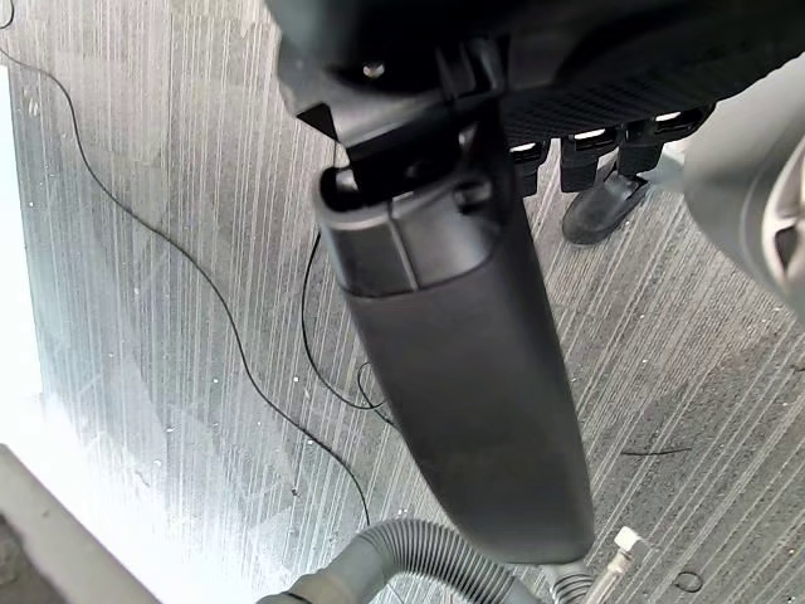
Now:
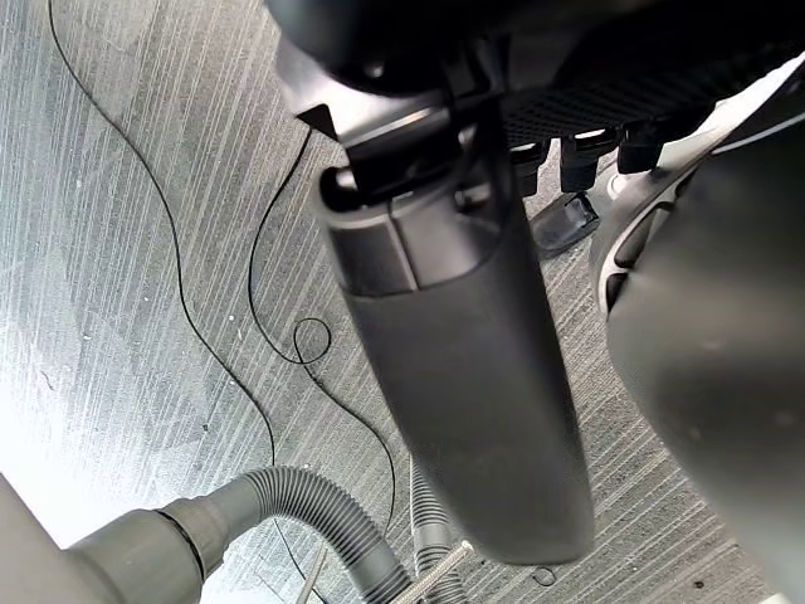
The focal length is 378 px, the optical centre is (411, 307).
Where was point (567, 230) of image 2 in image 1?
[613, 206]
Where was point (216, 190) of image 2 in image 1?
[258, 264]
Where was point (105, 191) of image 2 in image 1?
[160, 292]
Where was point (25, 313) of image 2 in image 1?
[112, 420]
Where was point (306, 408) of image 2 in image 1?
[386, 452]
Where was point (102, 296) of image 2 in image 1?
[176, 388]
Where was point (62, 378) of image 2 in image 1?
[155, 473]
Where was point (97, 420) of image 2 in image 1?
[193, 507]
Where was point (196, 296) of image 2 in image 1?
[260, 366]
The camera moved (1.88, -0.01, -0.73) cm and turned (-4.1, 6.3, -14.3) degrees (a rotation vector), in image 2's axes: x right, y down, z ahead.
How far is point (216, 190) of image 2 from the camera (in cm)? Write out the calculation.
Same point in image 1: (258, 264)
Lens distortion: small
Corrected for the turn = (258, 264) rotated by (4.1, -6.3, 14.3) degrees = (225, 189)
Shift in x = 225 − 216 = 9 px, too small to triangulate
Depth ≈ 74.6 cm
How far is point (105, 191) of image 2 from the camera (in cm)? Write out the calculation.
Same point in image 1: (160, 292)
Lens distortion: small
Corrected for the turn = (160, 292) rotated by (4.1, -6.3, 14.3) degrees = (109, 189)
Shift in x = 109 − 105 = 4 px, too small to triangulate
Depth ≈ 83.5 cm
